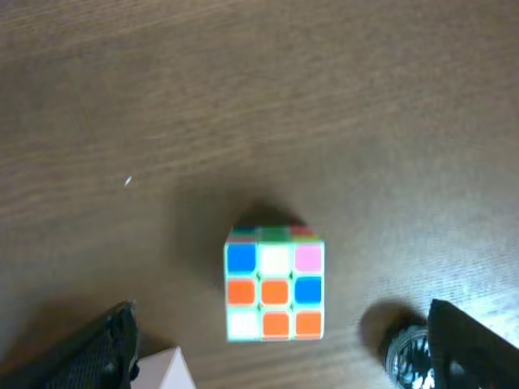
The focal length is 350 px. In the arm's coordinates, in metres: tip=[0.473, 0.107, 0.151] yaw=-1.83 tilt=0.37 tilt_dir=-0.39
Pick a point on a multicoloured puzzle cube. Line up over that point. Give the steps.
Multicoloured puzzle cube: pixel (273, 254)
Going straight down, the gripper lands at: (265, 244)
Gap right in the image ≈ 0.005 m
Gap up in the image ≈ -0.006 m
Image right, in the arm's axes = (cos(yaw), sin(yaw)) = (cos(-1.83), sin(-1.83)) = (-0.256, -0.967)
Image up, in the arm's axes = (-sin(yaw), cos(yaw)) = (0.967, -0.256)
Move = gap right · image right + gap up · image up = 0.005 · (-0.256, -0.967) + (-0.006) · (0.967, -0.256) = (-0.007, -0.003) m
New position = tip + move = (0.473, 0.107) + (-0.007, -0.003) = (0.466, 0.104) m
Distance to move = √((-0.007)² + (-0.003)²) = 0.008 m
Lined up already (within 0.02 m)? 0.008 < 0.02, so yes
